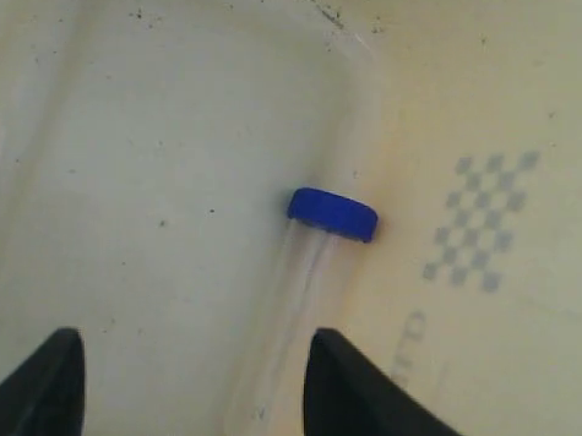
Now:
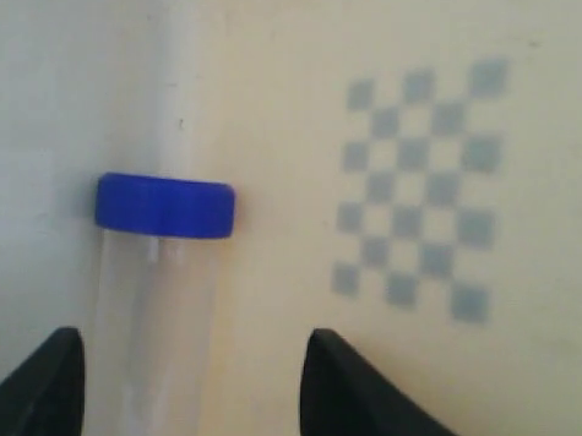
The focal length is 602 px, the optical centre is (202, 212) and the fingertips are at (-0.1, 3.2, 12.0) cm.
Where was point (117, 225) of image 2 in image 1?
[298, 217]
